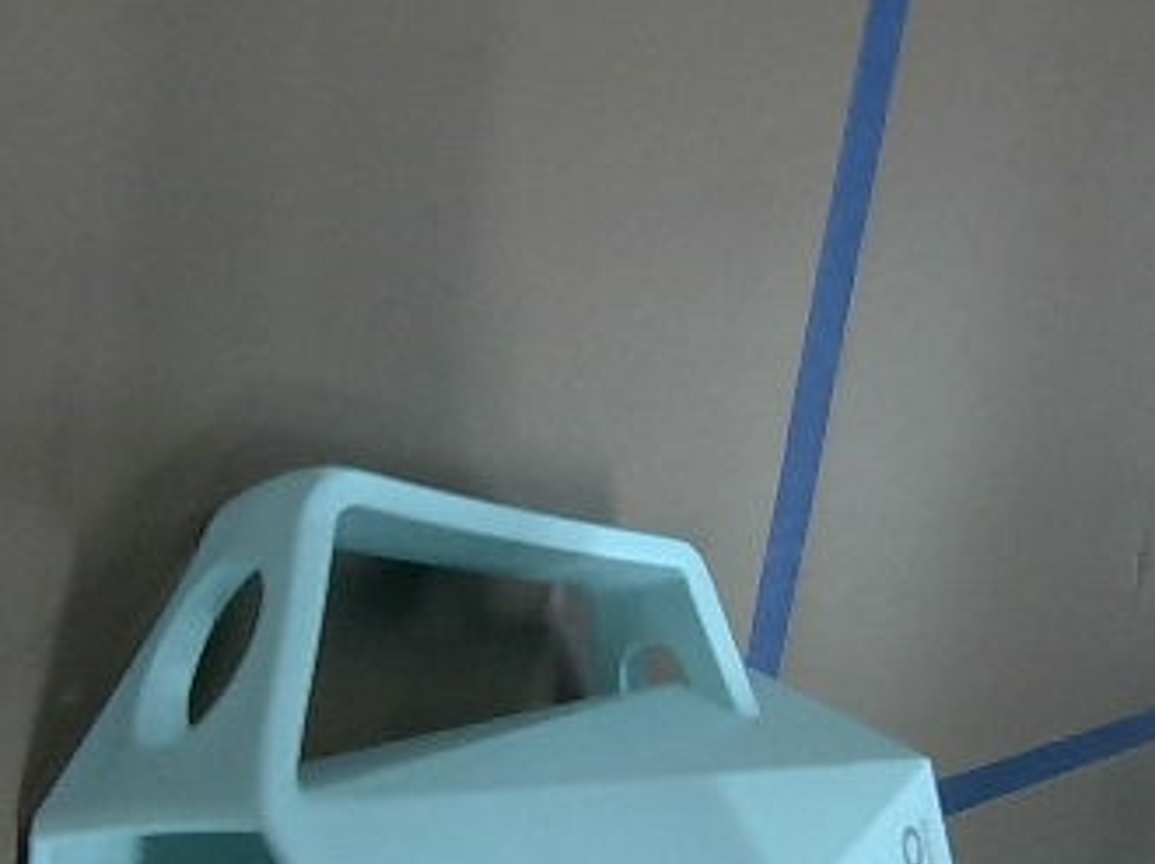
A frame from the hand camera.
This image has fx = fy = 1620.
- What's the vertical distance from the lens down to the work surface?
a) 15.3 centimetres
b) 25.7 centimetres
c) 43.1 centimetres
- a)
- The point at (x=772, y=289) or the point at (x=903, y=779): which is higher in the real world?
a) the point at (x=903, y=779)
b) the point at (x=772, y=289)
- a)
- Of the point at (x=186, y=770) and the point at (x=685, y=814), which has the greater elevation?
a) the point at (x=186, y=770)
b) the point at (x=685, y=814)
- b)
